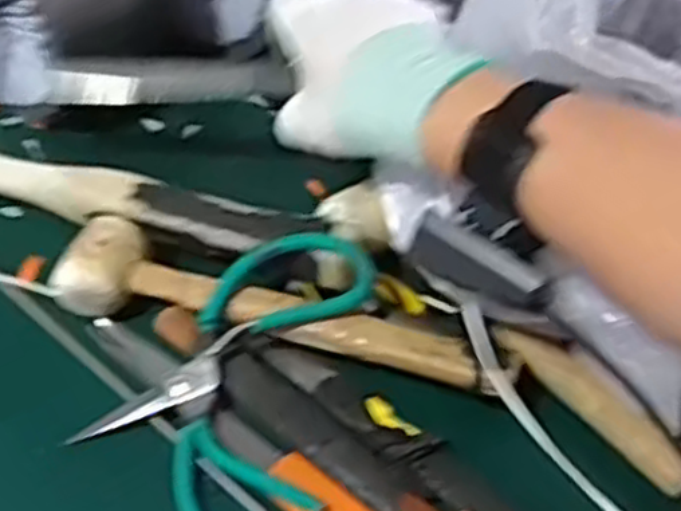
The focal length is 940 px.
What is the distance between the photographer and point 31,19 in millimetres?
609

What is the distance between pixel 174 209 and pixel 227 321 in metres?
0.09

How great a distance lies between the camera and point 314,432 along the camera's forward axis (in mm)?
492

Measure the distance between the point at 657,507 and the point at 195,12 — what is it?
48.7cm

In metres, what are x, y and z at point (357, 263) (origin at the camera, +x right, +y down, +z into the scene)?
(0.008, 0.006, 0.524)

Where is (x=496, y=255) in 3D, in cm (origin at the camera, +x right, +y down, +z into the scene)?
(7.2, 0.2, 45.8)

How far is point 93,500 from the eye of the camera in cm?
57.2

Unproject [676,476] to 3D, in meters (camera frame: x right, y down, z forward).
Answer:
(0.160, 0.107, 0.464)

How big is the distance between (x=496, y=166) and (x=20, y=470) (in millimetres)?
343

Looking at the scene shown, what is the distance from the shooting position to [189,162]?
691 mm

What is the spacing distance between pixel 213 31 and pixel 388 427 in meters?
0.38

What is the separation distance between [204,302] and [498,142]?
7.48 inches

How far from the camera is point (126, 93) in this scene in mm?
593

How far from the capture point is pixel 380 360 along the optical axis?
20.03 inches

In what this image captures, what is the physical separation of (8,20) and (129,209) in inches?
6.11

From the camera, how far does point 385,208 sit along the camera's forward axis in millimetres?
554

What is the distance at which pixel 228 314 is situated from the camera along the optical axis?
0.53 meters

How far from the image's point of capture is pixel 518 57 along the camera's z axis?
48.1cm
